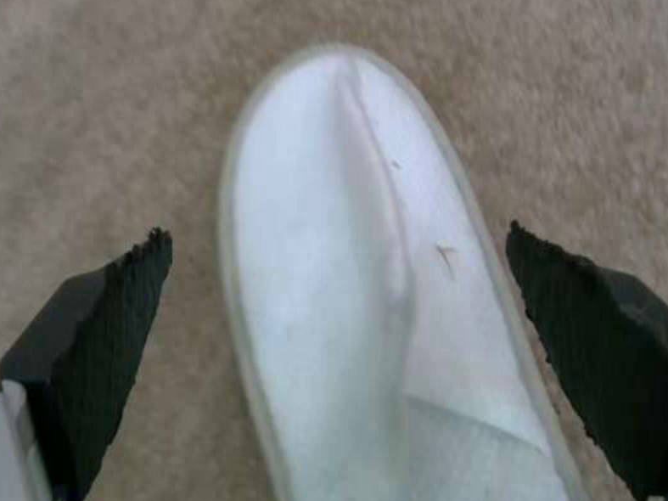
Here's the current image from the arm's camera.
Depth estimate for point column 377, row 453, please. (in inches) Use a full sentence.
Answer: The depth of point column 377, row 453 is 5.2 inches.
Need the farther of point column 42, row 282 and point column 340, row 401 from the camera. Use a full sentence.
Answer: Of point column 42, row 282 and point column 340, row 401, the one farther from the camera is point column 42, row 282.
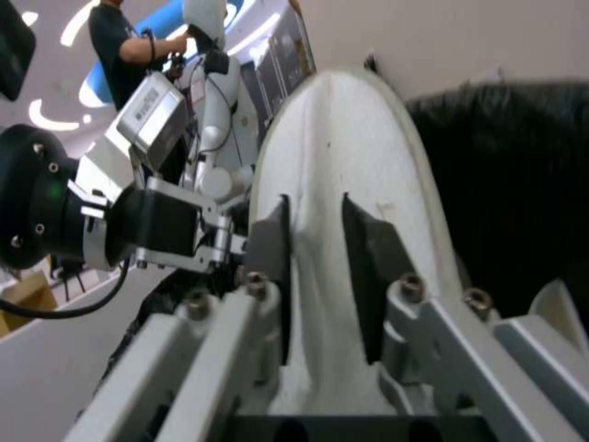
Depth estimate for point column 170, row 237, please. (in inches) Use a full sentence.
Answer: The depth of point column 170, row 237 is 9.6 inches.
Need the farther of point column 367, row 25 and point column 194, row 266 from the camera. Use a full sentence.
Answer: Of point column 367, row 25 and point column 194, row 266, the one farther from the camera is point column 367, row 25.
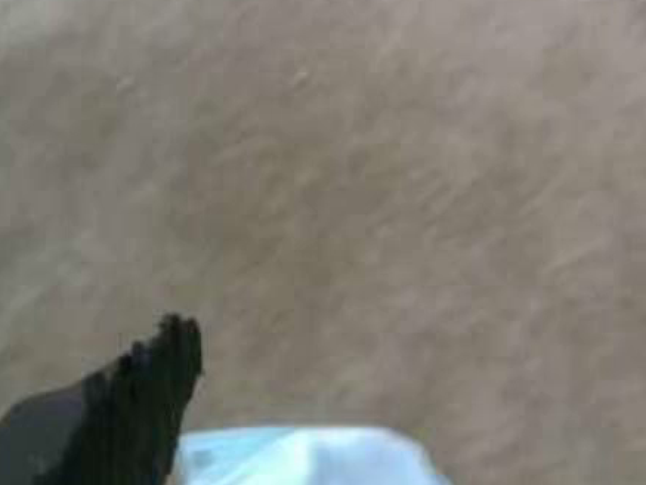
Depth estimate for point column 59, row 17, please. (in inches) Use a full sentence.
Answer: The depth of point column 59, row 17 is 19.1 inches.
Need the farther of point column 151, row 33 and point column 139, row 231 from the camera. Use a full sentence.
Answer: Of point column 151, row 33 and point column 139, row 231, the one farther from the camera is point column 151, row 33.
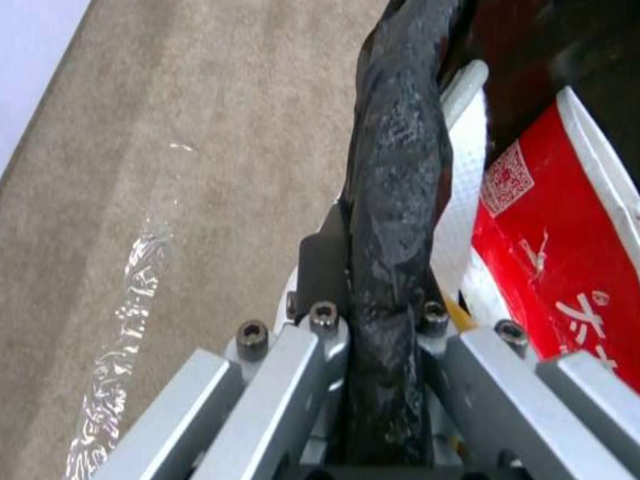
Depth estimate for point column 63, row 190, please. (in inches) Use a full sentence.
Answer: The depth of point column 63, row 190 is 20.5 inches.
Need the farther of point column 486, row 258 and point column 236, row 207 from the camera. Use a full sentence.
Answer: Of point column 486, row 258 and point column 236, row 207, the one farther from the camera is point column 236, row 207.
